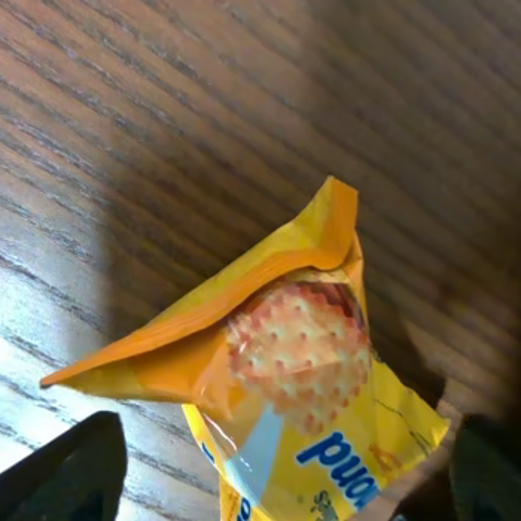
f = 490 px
How far is the yellow cracker packet displaced sideways from the gripper fingers? I need it in centimeters.
Answer:
0.6 right
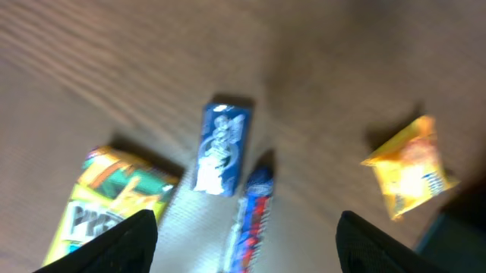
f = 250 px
How far is the yellow cracker packet at <405, 163> displaced sideways from the gripper fingers? I need it in centimeters.
Answer:
12.7 right
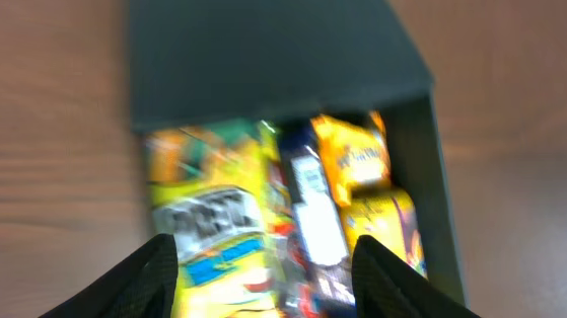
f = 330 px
How far is the yellow cracker packet at <353, 151> displaced sideways from the gripper fingers? I need it in centimeters.
Answer:
6.8 right
